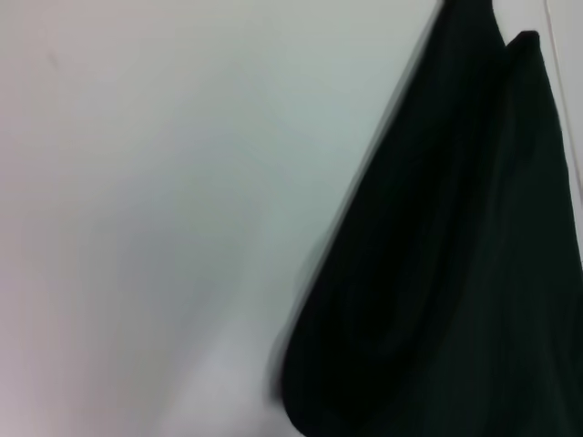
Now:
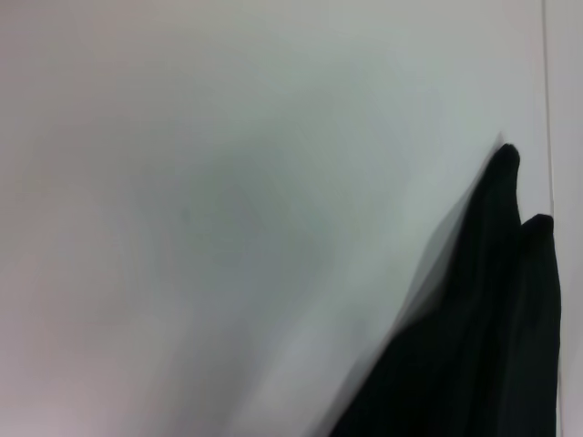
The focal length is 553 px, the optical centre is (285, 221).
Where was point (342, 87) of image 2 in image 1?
out of view
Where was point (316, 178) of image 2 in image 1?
[224, 21]
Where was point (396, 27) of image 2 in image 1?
out of view
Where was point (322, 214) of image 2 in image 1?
[243, 62]
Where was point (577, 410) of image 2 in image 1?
out of view
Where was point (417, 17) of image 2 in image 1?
out of view
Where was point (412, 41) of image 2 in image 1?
out of view
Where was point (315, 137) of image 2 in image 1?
out of view
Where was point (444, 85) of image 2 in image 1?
out of view
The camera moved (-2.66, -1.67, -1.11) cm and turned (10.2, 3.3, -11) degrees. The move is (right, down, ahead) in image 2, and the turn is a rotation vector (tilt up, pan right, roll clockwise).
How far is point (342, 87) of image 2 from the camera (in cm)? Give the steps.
In image 1: out of view, so can't triangulate
Depth ≈ 17.0 cm
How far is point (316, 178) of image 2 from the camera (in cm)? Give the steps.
In image 1: (224, 21)
Lens distortion: small
Corrected for the turn = (224, 21) rotated by (-10.2, -3.3, 11) degrees = (224, 115)
Disparity in x = 224 − 316 = -92 px
Pixels from centre = 224 − 285 = -61 px
Depth = (focal length × move right − pixels from centre × move ahead) / disparity = (553 × (-2.66) − (-61) × (-1.11)) / (-92) = (-1470.98 − 67.71) / (-92) = -1538.69 / (-92) = 16.7 cm
